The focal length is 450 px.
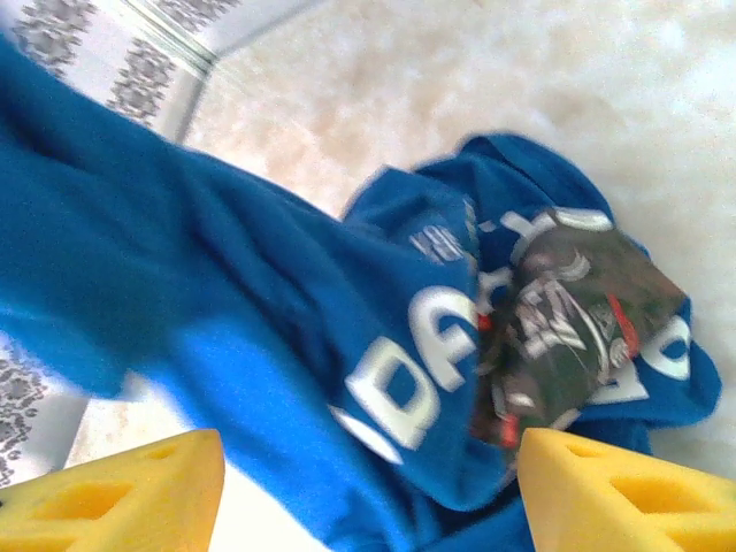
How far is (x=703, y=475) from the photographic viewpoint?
7.0 cm

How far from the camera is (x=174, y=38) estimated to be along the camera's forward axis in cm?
76.0

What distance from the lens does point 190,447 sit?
0.080 m

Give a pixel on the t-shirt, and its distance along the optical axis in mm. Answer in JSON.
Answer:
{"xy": [263, 345], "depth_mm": 126}

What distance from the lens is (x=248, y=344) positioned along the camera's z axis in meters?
0.125

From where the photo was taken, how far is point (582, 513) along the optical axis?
0.225ft

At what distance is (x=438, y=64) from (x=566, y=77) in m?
0.125

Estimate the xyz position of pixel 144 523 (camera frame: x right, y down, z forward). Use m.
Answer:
(-0.031, 0.034, 0.062)

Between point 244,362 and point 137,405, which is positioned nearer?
point 244,362

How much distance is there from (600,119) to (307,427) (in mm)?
263

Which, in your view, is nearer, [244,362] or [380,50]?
[244,362]

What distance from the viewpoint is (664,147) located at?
251mm

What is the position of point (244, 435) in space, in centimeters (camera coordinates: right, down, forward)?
(-3.8, 4.8, 14.0)

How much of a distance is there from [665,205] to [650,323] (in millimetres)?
86

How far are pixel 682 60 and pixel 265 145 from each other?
16.59 inches

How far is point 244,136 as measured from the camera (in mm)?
591

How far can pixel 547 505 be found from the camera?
0.264 feet
